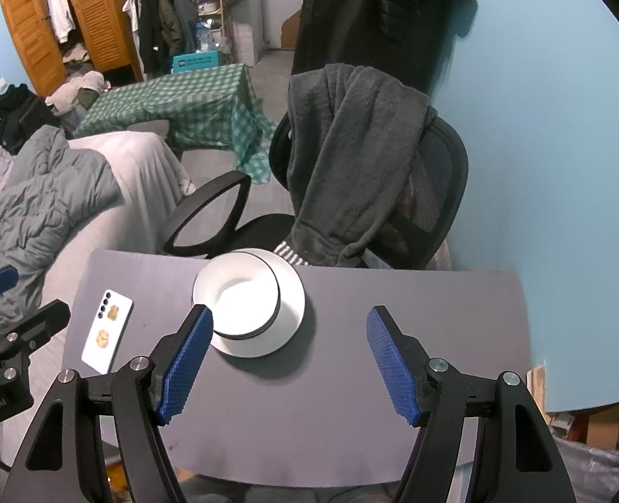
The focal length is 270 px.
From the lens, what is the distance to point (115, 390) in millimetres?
59

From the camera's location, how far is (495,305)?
0.453 m

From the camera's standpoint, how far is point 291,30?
78.66 inches

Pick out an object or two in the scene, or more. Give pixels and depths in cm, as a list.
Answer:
- plate [289, 309]: 39.0 cm

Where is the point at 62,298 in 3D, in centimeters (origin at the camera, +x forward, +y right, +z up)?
(60.2, -80.3, -16.6)

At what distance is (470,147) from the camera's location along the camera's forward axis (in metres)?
0.647

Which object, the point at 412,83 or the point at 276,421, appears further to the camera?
the point at 412,83

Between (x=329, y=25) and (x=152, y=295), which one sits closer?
(x=152, y=295)

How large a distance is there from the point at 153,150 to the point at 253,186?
1.840 feet

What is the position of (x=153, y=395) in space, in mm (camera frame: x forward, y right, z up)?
(65, -47, -45)

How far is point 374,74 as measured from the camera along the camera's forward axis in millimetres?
402

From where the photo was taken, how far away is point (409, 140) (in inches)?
16.63

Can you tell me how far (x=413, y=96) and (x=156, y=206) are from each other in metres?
1.075

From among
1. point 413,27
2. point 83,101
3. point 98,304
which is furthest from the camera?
point 83,101

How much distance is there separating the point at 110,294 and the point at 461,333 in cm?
65.5

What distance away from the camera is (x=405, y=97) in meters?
0.393

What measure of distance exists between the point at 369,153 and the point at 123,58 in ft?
7.069

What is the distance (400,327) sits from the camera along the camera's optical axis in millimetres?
429
